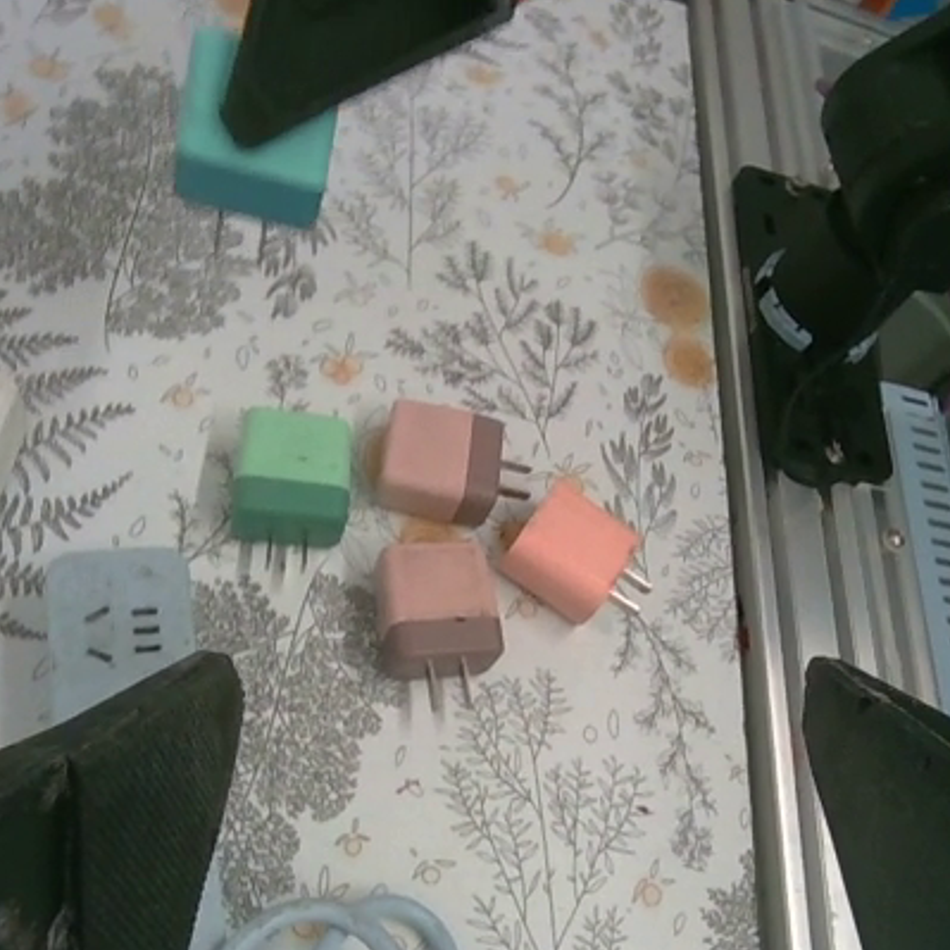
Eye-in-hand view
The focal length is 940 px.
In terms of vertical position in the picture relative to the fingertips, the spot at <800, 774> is further down.
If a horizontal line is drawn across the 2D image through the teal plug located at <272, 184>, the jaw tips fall below it.
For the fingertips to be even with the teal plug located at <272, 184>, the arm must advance 166 millimetres.
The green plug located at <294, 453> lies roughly 217 millimetres from the fingertips.
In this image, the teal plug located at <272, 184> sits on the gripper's left.
